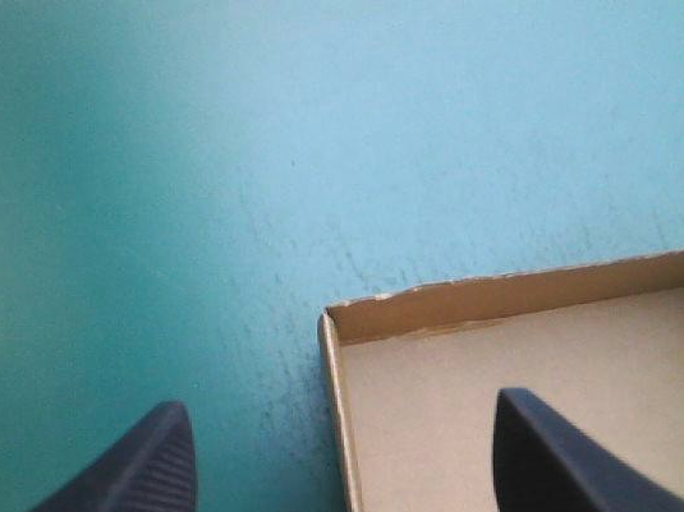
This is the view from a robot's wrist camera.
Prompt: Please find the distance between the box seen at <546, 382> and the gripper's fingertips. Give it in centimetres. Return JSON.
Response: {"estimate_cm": 28.7}

